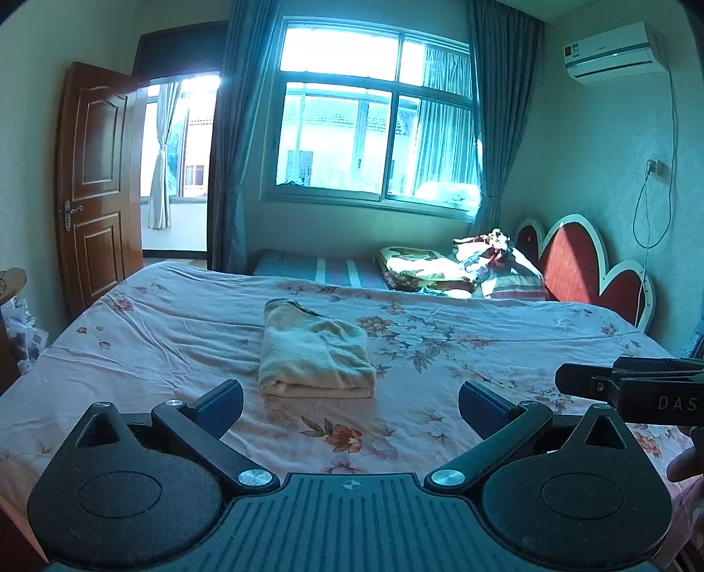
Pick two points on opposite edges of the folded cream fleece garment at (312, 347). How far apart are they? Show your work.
Physical size ≈ 19.4 cm
Endpoints: (261, 347), (367, 349)
Size in the image = √((367 − 261)² + (349 − 347)²) = 106 px
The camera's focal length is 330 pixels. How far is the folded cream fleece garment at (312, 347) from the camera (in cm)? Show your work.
Distance = focal length × physical size ÷ size in the image = 330 × 19.4 ÷ 106 = 60.4 cm
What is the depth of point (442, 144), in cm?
224.8
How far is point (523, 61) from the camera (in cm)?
179.2
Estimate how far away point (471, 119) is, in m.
2.14
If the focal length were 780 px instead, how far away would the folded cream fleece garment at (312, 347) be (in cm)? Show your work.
Distance = focal length × physical size ÷ size in the image = 780 × 19.4 ÷ 106 = 142.8 cm
